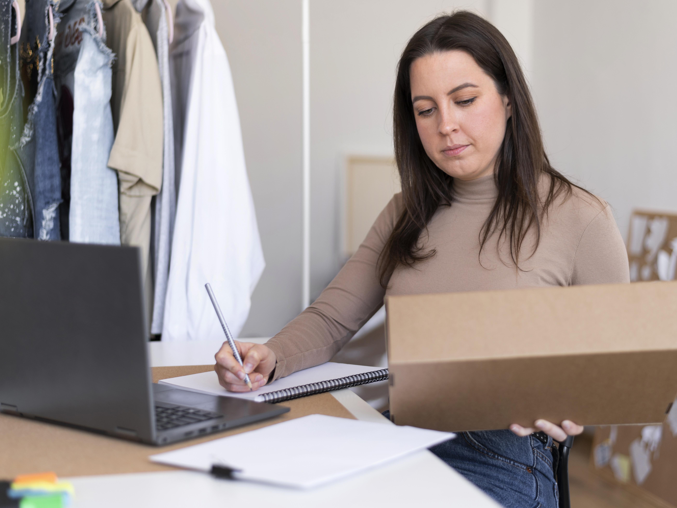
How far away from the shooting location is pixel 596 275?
108cm

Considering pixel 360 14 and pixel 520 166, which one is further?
pixel 360 14

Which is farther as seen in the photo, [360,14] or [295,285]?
[360,14]

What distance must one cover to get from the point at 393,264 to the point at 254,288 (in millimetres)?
836

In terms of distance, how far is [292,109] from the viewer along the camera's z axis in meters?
2.42

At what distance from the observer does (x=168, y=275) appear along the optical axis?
65.8 inches

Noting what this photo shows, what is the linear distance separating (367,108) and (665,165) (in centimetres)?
138

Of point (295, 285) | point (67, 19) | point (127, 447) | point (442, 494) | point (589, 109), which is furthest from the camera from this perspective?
point (589, 109)

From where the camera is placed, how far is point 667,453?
2.23 metres

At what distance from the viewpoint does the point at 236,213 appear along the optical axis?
1698 millimetres

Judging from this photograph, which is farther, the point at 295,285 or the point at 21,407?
the point at 295,285

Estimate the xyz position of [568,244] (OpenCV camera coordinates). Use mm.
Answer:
(392, -16, 1110)

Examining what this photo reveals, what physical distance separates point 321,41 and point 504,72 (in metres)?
2.03

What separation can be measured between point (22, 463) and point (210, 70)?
3.93 ft

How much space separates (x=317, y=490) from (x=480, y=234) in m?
0.72

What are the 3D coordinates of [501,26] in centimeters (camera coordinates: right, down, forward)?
(82, -115, 330)

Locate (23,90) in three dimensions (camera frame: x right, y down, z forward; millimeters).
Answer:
(-724, -375, 1523)

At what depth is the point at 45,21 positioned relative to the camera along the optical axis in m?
1.49

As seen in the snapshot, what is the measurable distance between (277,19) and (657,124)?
1.45 metres

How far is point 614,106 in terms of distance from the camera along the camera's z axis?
268 cm

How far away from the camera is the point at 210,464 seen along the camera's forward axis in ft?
2.05

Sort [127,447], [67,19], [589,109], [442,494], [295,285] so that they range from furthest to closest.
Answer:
1. [589,109]
2. [295,285]
3. [67,19]
4. [127,447]
5. [442,494]

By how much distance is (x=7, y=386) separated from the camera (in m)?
0.81
